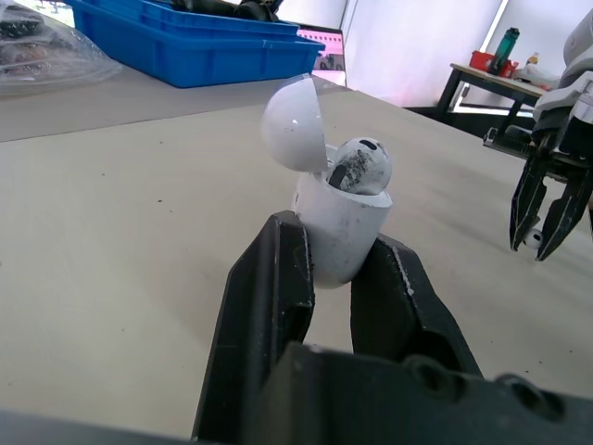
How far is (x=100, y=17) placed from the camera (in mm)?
459

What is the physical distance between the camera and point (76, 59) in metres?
0.373

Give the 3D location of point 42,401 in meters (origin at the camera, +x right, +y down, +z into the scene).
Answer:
(-0.085, 0.060, 0.121)

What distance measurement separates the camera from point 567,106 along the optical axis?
0.241 metres

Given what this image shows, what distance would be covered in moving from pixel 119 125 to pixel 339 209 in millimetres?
319

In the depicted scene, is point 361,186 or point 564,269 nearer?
point 361,186

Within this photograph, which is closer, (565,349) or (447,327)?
(447,327)

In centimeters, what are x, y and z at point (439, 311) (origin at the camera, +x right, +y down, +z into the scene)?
(2.6, 1.6, 6.5)

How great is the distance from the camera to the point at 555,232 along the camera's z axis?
25.8 cm

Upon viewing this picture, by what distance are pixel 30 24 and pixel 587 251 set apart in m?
0.573

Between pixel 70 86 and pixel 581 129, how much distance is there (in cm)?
44.8

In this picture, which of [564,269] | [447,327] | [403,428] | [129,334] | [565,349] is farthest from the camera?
[564,269]

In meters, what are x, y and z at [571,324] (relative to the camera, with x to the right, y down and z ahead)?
(0.180, 0.067, 0.234)

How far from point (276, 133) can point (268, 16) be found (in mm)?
591

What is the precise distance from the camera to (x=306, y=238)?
7.4 centimetres

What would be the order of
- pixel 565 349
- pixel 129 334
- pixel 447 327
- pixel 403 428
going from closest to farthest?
pixel 403 428, pixel 447 327, pixel 129 334, pixel 565 349

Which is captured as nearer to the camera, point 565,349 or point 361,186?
point 361,186

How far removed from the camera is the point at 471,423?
0.043 metres

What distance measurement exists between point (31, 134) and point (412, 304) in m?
0.323

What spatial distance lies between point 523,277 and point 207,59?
16.53 inches

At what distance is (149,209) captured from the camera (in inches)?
8.98

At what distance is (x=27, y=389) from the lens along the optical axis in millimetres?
123

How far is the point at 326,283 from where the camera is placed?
8.3cm
